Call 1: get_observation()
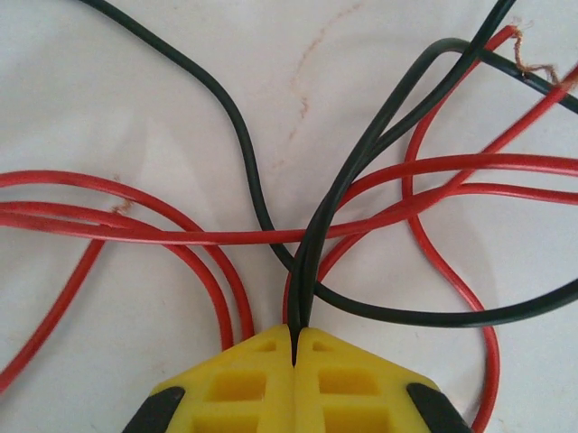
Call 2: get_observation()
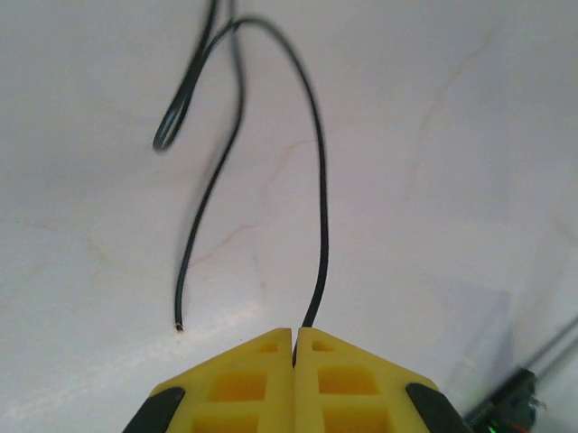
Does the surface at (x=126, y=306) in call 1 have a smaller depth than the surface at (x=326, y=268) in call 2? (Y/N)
Y
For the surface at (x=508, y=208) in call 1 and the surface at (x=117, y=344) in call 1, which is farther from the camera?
surface at (x=508, y=208) in call 1
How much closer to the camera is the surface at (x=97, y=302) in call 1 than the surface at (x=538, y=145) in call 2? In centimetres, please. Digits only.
25.9
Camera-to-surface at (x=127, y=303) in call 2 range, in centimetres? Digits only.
16.0
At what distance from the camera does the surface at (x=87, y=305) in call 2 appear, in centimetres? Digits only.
15.1
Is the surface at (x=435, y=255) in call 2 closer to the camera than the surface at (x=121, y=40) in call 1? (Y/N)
N
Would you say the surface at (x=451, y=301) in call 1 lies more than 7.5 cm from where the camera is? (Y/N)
Y
